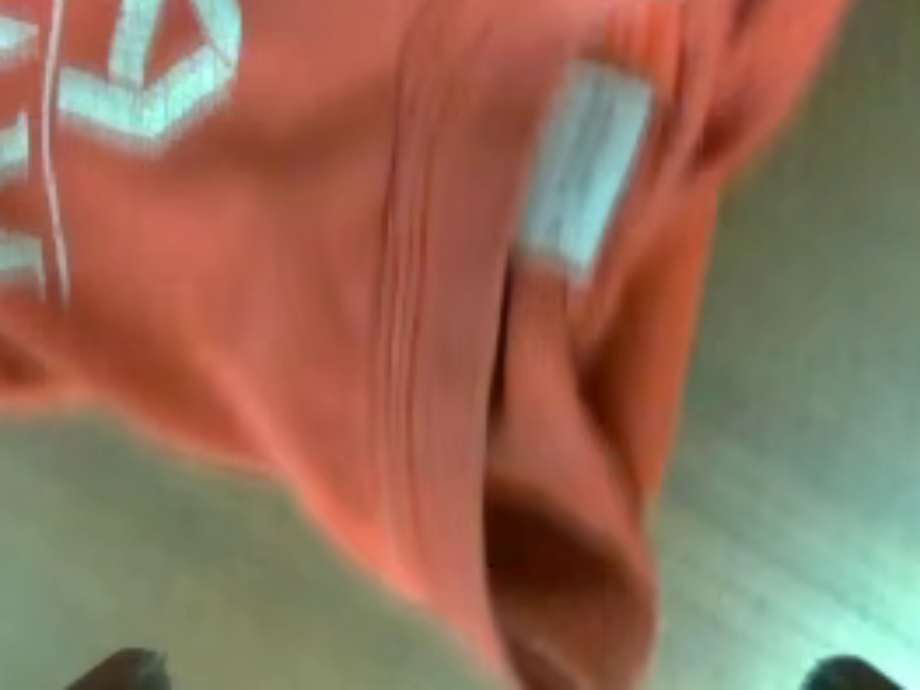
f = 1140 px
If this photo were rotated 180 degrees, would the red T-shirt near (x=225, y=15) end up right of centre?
Yes.
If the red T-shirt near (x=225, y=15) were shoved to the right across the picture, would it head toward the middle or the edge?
The middle.
